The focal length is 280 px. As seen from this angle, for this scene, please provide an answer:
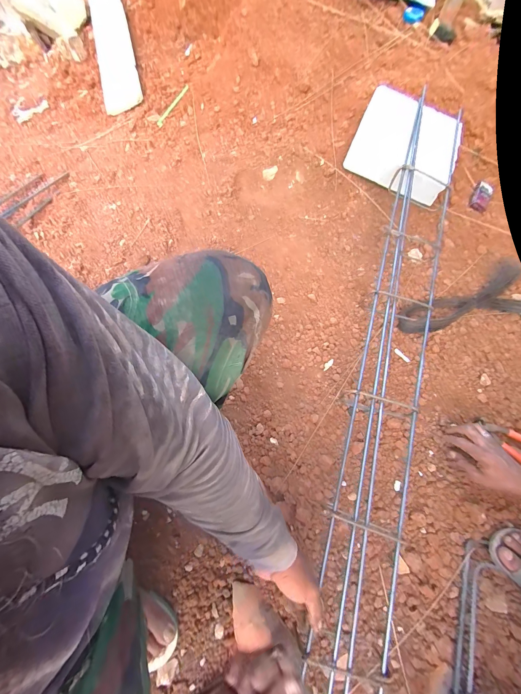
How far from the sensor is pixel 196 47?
1358 millimetres

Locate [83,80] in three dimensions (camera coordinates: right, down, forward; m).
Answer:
(-0.817, -1.233, 1.311)

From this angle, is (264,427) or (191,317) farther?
(264,427)

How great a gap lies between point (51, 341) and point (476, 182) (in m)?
1.277

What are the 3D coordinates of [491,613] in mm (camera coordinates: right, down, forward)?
(465, 537, 569)

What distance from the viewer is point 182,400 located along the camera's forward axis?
26.5 centimetres

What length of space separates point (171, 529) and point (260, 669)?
31.5 centimetres

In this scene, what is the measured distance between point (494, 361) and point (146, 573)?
0.987m

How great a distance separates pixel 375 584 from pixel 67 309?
2.434ft

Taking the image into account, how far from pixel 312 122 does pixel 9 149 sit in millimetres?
1287

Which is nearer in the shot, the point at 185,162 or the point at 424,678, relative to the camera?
the point at 424,678

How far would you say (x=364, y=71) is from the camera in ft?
3.391

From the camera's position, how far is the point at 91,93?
127.2cm

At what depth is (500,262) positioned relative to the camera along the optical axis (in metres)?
0.854

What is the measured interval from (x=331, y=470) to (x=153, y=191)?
1.041 meters

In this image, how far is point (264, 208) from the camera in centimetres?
90.0

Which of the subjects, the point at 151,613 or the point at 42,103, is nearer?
the point at 151,613

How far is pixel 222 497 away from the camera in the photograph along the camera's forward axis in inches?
12.24

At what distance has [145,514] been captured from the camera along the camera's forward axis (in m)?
0.603

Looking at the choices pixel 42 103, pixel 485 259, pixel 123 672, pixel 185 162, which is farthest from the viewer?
pixel 42 103

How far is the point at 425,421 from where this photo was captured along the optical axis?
27.98 inches

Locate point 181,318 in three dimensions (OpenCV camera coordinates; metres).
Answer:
(-0.080, -0.029, 0.289)

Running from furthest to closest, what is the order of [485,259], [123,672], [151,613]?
[485,259] → [151,613] → [123,672]
